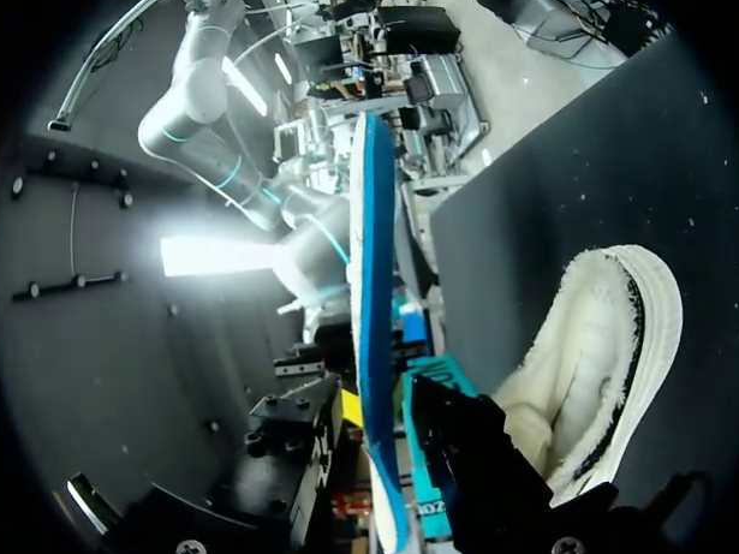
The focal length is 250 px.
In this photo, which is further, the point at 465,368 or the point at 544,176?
the point at 465,368

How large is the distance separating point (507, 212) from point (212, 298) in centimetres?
318.9

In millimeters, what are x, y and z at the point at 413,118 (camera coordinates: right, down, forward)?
(391, -1474, 1992)

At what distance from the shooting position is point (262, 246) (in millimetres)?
3235

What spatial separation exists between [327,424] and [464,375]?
540 mm

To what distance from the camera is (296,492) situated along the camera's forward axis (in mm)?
47

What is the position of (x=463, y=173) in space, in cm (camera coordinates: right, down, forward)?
(83.2, -94.4, 204.9)

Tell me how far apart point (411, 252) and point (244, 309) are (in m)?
3.584

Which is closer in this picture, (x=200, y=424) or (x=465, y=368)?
(x=465, y=368)

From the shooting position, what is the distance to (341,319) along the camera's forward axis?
0.258 meters

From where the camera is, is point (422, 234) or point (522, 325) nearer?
point (522, 325)

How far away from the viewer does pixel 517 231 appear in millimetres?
232

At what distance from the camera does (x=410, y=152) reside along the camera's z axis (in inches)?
113.92

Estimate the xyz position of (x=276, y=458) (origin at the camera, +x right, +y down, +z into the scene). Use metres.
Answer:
(-0.029, 0.054, 0.059)

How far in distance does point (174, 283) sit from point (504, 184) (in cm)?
313.5

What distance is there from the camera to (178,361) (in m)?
2.121

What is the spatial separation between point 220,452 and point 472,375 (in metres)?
3.427

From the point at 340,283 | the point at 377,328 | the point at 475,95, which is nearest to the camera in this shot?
the point at 377,328

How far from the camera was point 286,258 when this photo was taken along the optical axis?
0.353 metres

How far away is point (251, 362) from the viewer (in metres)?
3.806

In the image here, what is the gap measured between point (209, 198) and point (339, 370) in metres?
3.725

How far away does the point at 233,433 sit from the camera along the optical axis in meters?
2.602

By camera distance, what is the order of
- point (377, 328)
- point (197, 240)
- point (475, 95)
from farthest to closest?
point (197, 240) → point (475, 95) → point (377, 328)
